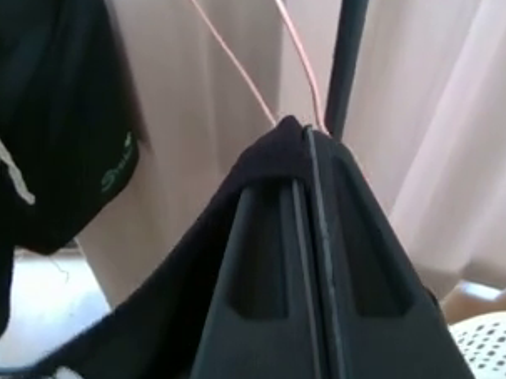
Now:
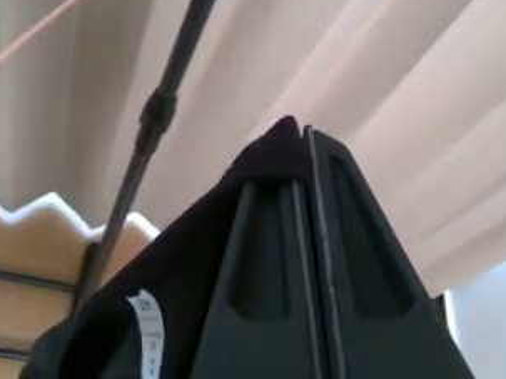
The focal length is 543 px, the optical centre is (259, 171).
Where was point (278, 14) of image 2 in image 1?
[396, 64]
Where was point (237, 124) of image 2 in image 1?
[386, 174]
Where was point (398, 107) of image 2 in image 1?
out of view
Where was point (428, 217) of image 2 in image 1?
out of view
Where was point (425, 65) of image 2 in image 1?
out of view
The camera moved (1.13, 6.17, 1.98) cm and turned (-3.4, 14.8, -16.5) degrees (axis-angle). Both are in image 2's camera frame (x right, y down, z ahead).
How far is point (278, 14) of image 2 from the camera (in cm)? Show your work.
In image 1: (396, 64)
Lens distortion: small
With the camera's turn undone = (396, 64) rotated by (3.4, -14.8, 16.5) degrees = (284, 58)
Parallax in y = 58 - 14 = 44 px
Pixels from centre = 58 - 171 = -113 px
Depth = (focal length * move down - pixels from centre * move ahead) / parallax = (543 * 6.17 - (-113) * 1.98) / 44 = (3350.31 - (-223.74)) / 44 = 3574.05 / 44 = 81.2 cm
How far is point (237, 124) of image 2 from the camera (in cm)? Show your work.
In image 1: (386, 174)
Lens distortion: small
With the camera's turn undone = (386, 174) rotated by (3.4, -14.8, 16.5) degrees = (244, 158)
Parallax in y = 158 - 124 = 34 px
Pixels from centre = 158 - 171 = -13 px
Depth = (focal length * move down - pixels from centre * move ahead) / parallax = (543 * 6.17 - (-13) * 1.98) / 34 = (3350.31 - (-25.74)) / 34 = 3376.05 / 34 = 99.3 cm
